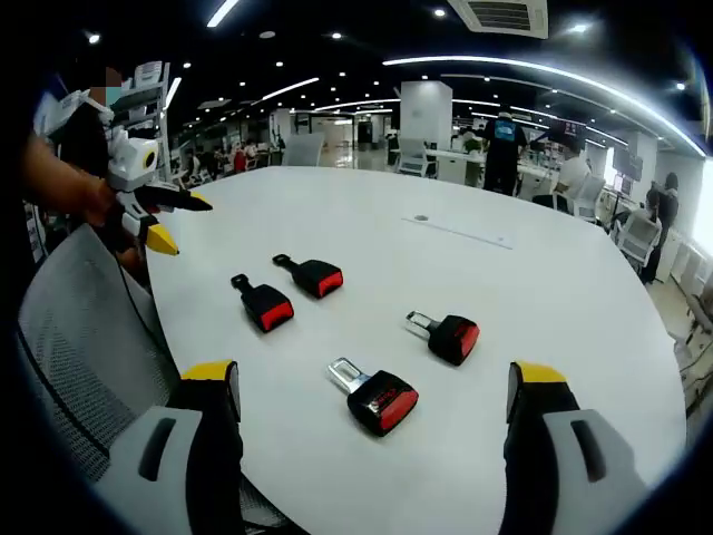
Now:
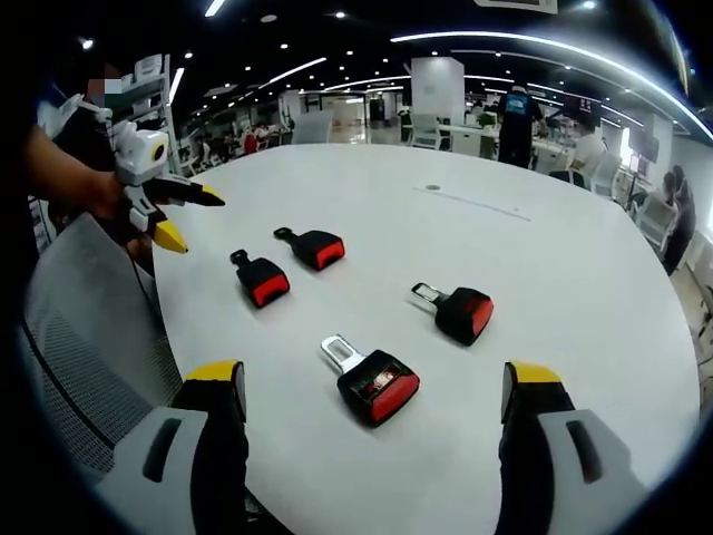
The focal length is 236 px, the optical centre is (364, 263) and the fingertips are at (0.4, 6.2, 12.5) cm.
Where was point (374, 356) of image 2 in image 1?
[378, 375]
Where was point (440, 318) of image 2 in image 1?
[433, 342]
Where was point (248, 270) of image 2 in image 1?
[252, 296]
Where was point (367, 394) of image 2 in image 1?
[375, 408]
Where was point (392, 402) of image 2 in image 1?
[397, 414]
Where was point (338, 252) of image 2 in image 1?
[337, 281]
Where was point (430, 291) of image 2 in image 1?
[423, 318]
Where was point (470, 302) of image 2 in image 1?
[459, 328]
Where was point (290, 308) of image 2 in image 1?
[295, 333]
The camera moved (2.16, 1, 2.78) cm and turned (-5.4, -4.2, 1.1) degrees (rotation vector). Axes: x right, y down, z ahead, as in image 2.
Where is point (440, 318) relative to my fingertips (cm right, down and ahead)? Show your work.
Match in image 1: (433, 342)
Lens distortion: too large to triangulate
Depth ~ 21.3 cm
Right of the camera ~ 7.3 cm
Down from the camera ~ 5.2 cm
From the fingertips = (right, down, depth) - fingertips = (7.3, 5.2, 21.3) - (0.4, 6.2, 12.5) = (6.9, -1.0, 8.8) cm
Is that point where the fingertips would close? no
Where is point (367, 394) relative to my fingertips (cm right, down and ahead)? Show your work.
Match in image 1: (375, 408)
Lens distortion: too large to triangulate
Depth ~ 14.6 cm
Right of the camera ~ 0.2 cm
Down from the camera ~ 9.2 cm
From the fingertips = (right, down, depth) - fingertips = (0.2, 9.2, 14.6) - (0.4, 6.2, 12.5) = (-0.2, 3.0, 2.1) cm
Is that point where the fingertips would close? no
